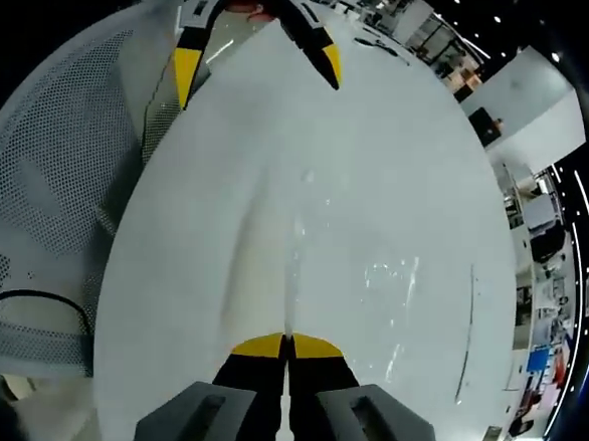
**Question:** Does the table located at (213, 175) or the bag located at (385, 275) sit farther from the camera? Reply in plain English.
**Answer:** The bag is the farther one.

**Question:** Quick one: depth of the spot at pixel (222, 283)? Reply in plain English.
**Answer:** Approximately 6.6 in.

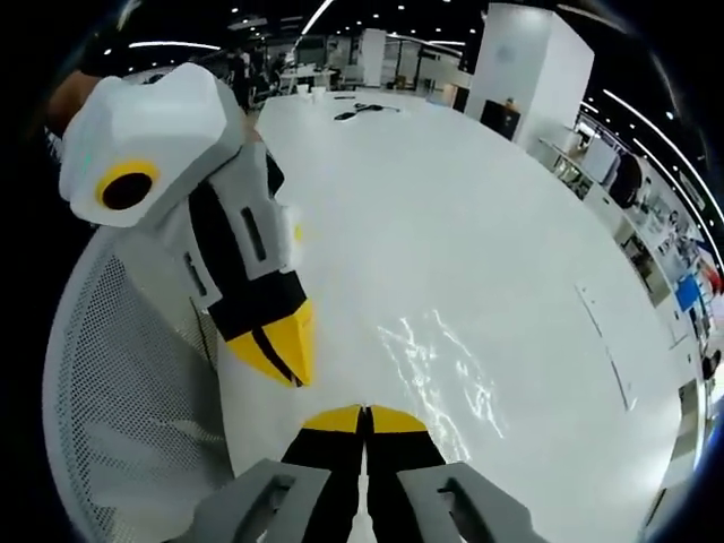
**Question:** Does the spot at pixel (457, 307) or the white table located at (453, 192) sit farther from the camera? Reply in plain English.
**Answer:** The white table located at (453, 192) is the farther one.

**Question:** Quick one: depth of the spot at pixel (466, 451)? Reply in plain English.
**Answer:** Approximately 7.0 in.

